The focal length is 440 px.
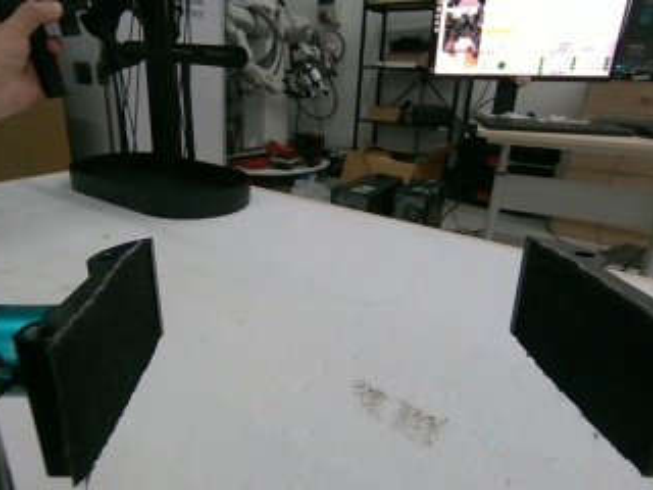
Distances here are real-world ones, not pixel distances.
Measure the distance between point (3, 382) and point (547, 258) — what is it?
101 millimetres

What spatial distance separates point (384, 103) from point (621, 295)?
11.612 ft

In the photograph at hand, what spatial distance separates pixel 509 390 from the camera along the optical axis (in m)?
0.268

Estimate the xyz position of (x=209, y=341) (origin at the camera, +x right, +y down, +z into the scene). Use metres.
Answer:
(-0.078, 0.065, 0.289)

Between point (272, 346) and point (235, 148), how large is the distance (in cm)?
293.9

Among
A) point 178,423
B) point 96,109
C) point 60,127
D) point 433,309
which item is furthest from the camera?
point 96,109

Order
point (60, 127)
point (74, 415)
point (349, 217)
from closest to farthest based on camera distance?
point (74, 415)
point (349, 217)
point (60, 127)

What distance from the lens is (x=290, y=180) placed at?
3.062 meters

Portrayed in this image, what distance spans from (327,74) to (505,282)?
3053 mm

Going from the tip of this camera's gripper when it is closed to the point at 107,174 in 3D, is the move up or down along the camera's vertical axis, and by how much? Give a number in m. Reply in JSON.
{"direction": "up", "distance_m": 0.118}

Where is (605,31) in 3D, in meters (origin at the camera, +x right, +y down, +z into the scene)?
(0.902, -0.695, 1.516)

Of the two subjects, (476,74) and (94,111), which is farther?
(94,111)

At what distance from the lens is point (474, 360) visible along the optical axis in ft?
0.964

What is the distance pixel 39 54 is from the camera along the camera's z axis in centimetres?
43.2

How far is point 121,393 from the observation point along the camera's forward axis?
0.079m

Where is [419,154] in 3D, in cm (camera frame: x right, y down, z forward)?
(60.9, -60.3, 300.3)

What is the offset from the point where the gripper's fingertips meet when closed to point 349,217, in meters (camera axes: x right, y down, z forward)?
(0.028, -0.042, 0.438)

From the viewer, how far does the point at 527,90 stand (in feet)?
9.255

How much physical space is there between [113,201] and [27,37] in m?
0.199

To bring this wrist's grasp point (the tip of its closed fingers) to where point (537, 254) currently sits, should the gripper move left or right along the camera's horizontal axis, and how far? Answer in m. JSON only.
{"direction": "right", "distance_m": 0.046}

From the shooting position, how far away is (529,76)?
5.314 ft

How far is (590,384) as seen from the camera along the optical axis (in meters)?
0.085

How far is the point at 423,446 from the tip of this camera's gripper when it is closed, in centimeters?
15.1

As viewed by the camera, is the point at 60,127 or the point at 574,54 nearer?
the point at 574,54

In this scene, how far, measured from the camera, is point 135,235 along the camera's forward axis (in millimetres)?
451

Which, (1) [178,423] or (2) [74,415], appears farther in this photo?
(1) [178,423]

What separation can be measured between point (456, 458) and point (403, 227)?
33.1 cm
